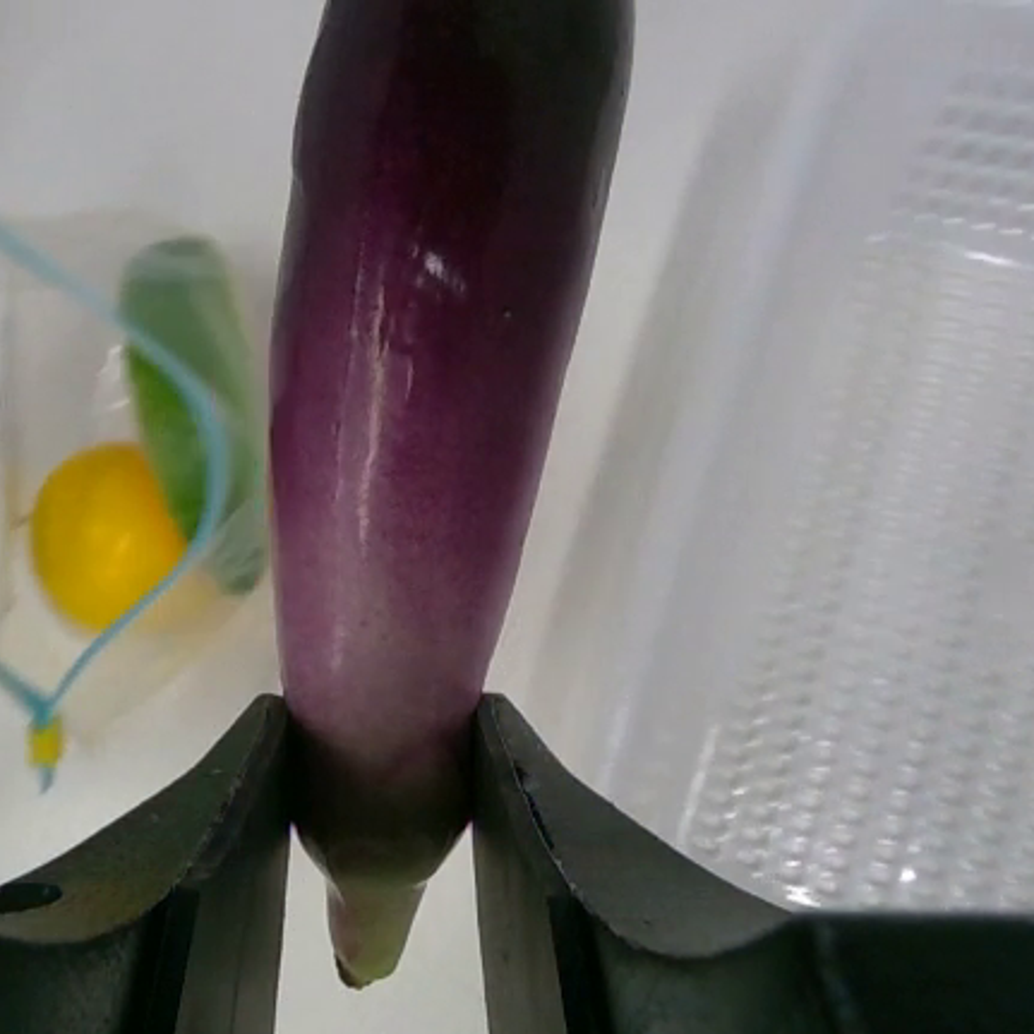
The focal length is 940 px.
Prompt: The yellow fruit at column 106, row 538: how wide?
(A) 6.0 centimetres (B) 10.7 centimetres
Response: (A) 6.0 centimetres

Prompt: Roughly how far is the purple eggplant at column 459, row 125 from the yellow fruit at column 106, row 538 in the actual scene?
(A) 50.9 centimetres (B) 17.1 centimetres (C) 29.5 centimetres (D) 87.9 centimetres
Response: (C) 29.5 centimetres

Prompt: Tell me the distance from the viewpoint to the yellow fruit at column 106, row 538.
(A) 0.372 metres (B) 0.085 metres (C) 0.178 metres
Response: (A) 0.372 metres

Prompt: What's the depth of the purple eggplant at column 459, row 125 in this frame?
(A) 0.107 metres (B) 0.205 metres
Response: (A) 0.107 metres

